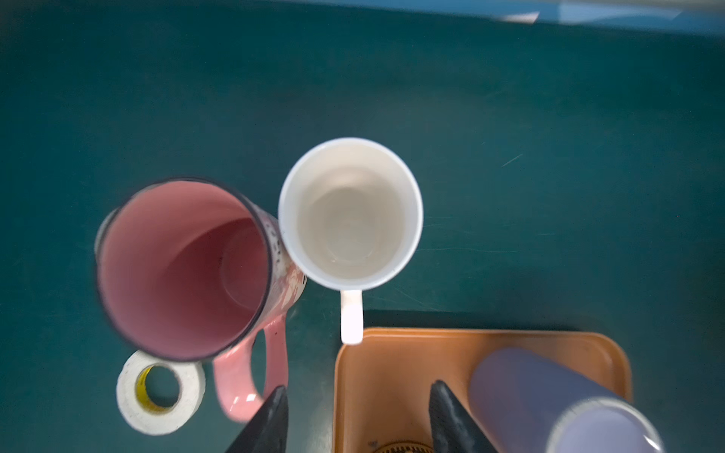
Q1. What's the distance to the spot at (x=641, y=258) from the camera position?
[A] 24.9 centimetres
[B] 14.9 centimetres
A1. A

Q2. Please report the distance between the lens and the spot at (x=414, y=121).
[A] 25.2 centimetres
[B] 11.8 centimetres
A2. A

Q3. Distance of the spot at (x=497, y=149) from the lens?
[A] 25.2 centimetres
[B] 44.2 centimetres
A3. A

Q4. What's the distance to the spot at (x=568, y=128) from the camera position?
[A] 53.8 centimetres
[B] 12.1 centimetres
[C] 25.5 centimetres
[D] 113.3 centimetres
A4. C

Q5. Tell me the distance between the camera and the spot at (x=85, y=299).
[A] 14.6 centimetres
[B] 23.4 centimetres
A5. B

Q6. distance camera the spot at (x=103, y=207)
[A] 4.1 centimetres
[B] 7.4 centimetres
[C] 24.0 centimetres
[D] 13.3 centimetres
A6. C

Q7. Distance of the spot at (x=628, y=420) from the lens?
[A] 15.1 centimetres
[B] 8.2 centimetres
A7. A

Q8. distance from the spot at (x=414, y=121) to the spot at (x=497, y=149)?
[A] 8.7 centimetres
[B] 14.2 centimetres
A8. A

